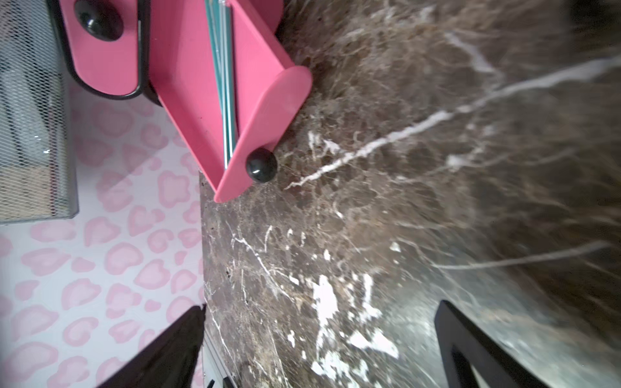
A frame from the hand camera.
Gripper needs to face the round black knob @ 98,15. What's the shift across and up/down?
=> Left: 0.179 m; up: 0.131 m.
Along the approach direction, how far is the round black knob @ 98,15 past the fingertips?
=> Approximately 0.159 m.
